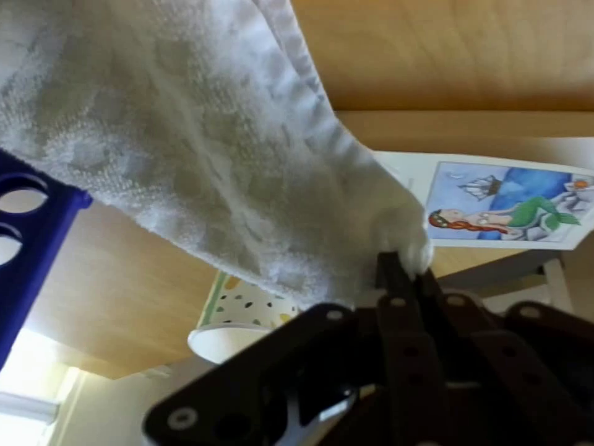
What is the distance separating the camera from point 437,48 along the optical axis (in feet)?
0.846

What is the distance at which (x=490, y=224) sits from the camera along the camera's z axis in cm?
36.5

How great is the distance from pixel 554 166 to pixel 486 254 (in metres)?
0.149

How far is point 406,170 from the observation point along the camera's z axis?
30.5 centimetres

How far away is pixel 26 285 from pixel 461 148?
0.260m

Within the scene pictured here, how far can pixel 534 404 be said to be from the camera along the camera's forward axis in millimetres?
78

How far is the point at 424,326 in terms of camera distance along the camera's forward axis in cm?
11.5

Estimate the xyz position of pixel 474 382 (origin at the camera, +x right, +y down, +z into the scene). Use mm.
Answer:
(39, 35, 99)

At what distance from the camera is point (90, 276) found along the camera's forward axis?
539 millimetres

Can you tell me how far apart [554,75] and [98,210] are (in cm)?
37.8

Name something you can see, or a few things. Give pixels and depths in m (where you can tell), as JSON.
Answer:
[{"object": "towel", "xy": [220, 149]}, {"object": "blue board", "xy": [4, 282], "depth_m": 0.224}]

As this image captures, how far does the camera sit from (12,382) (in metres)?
0.830

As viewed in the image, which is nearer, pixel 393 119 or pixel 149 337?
pixel 393 119

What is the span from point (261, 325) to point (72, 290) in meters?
0.333

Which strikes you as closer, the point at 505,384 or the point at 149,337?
the point at 505,384

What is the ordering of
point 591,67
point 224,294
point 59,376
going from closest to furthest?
point 591,67 < point 224,294 < point 59,376

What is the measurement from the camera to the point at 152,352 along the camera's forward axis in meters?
0.744

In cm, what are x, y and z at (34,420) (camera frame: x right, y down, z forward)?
(-45.6, 34.5, 81.9)
